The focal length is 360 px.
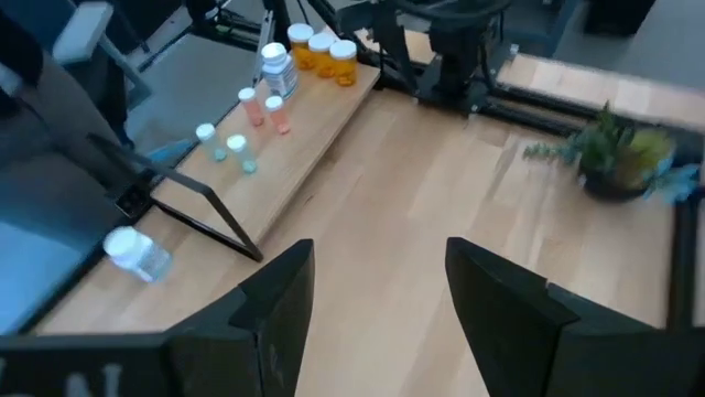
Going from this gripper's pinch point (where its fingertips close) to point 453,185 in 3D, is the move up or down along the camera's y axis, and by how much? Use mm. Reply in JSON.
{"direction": "up", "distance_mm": 32}

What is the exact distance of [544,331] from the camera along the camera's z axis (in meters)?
0.062

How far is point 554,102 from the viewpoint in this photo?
60.2 cm

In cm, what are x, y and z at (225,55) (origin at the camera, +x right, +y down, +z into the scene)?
(-79.1, -86.9, 221.1)

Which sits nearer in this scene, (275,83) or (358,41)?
(275,83)

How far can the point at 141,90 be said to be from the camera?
4.407ft

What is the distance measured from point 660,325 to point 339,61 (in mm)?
568

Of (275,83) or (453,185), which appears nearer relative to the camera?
(453,185)

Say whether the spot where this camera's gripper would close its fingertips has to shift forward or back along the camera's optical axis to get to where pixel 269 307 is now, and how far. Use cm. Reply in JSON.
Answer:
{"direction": "back", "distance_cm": 4.4}

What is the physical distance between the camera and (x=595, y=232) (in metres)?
0.485

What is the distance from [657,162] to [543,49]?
1579 millimetres

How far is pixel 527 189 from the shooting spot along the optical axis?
21.02 inches

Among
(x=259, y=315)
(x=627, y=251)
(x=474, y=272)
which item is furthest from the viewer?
(x=627, y=251)

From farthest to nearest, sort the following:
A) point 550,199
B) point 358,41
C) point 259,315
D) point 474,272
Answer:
point 358,41 → point 550,199 → point 474,272 → point 259,315

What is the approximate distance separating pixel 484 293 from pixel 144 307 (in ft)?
1.750

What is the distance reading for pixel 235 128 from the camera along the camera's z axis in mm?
605

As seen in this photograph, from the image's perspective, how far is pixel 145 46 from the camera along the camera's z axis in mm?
2328

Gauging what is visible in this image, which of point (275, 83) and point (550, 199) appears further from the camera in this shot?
point (275, 83)

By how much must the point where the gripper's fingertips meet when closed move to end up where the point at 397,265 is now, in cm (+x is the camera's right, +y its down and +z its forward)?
(5.2, 7.8, 37.9)

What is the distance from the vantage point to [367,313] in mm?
455

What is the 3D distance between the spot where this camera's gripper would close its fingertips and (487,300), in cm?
3.5

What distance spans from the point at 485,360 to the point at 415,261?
1.349 feet

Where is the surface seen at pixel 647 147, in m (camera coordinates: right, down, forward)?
(0.366, -0.059, 0.435)

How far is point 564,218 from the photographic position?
500 millimetres

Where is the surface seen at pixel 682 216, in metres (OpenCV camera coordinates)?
(0.447, 0.030, 0.474)

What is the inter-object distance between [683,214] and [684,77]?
5.996 feet
